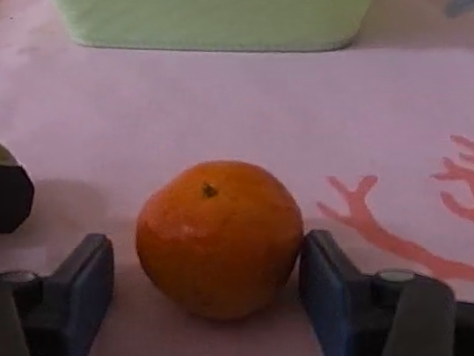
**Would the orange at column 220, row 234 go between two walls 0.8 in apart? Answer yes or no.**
no

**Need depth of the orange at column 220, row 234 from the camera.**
That's 4.9 in.

